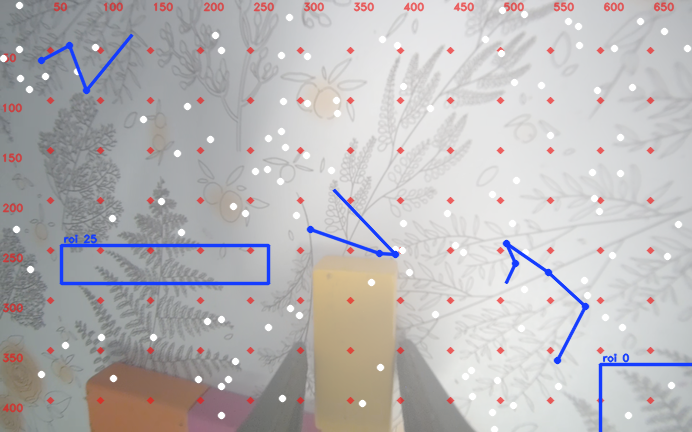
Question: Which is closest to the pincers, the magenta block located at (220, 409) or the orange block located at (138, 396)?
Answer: magenta block

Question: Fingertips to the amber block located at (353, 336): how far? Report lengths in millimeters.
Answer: 15

